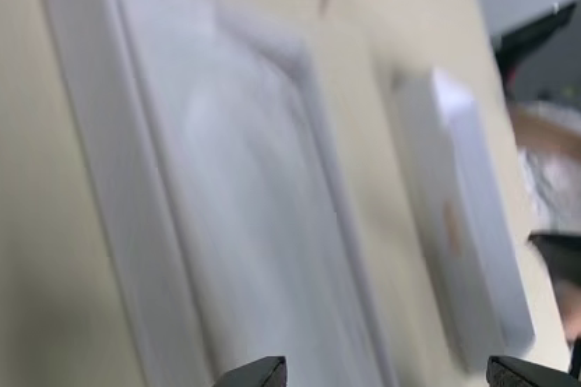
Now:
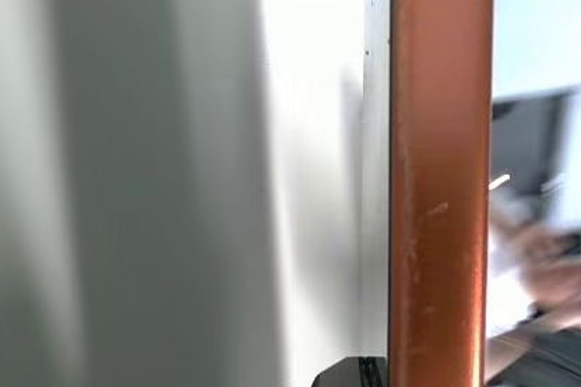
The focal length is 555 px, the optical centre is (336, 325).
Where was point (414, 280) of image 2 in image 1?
moved
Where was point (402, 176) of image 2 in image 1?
moved
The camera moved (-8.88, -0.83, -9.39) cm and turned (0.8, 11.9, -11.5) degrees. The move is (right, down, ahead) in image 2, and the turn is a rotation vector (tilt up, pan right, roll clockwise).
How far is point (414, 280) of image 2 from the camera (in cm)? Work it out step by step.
Match in image 1: it moved, so can't triangulate
Depth ≈ 5.8 cm
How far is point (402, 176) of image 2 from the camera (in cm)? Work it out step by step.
Match in image 1: it moved, so can't triangulate
Depth ≈ 5.7 cm
